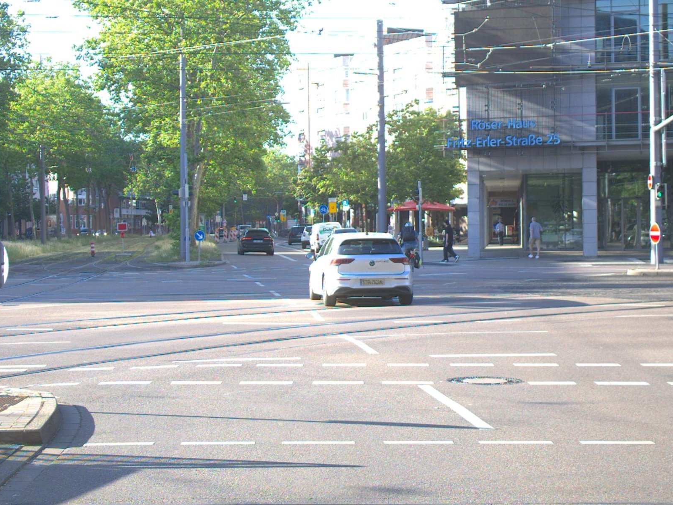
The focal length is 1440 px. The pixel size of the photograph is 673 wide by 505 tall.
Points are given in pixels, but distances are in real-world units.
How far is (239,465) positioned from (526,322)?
563 inches

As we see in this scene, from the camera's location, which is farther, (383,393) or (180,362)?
(180,362)

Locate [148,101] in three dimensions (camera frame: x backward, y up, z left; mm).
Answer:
(-72920, 7596, 9537)

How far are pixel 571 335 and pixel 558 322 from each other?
2.67m

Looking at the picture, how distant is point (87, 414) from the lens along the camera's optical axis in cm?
1190

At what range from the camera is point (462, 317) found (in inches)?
958

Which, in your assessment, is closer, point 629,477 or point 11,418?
point 629,477

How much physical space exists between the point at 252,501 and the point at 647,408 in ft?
17.2

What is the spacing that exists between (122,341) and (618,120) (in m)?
44.5

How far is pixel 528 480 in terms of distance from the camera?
8.81 m

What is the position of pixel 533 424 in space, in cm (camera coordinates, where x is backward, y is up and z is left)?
(-1149, -136, -156)

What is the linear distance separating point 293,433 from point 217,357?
664cm

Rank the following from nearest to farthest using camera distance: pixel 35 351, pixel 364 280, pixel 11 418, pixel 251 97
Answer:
pixel 11 418, pixel 35 351, pixel 364 280, pixel 251 97

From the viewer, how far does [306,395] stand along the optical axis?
517 inches

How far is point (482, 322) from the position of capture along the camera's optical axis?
23.3 meters

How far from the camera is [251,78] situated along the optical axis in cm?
7661

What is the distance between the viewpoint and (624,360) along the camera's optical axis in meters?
16.7

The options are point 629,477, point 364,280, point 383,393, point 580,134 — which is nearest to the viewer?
point 629,477

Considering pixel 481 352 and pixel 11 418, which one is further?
pixel 481 352

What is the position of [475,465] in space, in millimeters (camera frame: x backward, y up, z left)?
(-9341, -1366, -900)

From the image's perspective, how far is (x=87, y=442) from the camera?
412 inches

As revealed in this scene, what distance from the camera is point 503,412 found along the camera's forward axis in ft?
39.5

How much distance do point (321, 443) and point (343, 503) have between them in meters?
2.23
